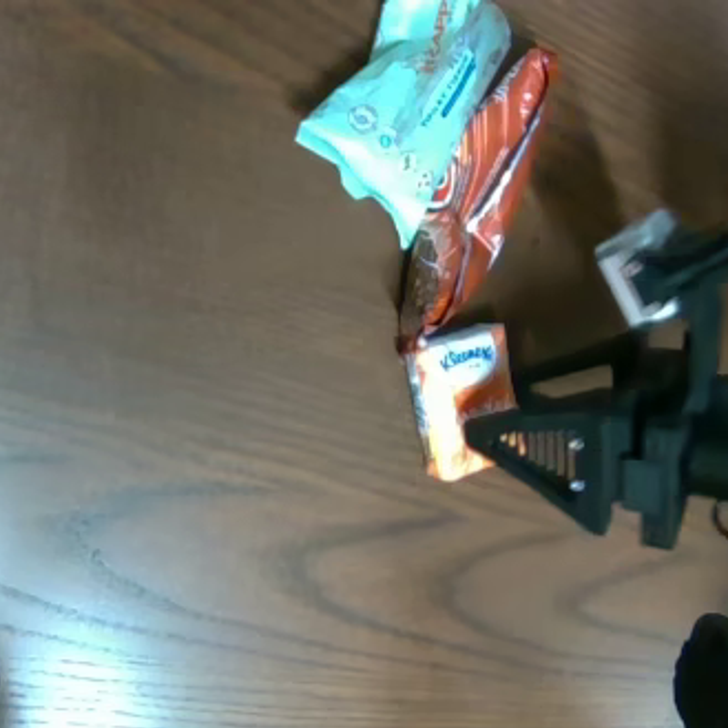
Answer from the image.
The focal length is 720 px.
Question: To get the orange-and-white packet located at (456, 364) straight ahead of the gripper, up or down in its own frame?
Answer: To aim directly at the orange-and-white packet located at (456, 364), the end effector must shift, in its own frame, down.

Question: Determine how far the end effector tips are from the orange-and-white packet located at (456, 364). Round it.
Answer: The distance from the fingertips to the orange-and-white packet located at (456, 364) is 29 cm.

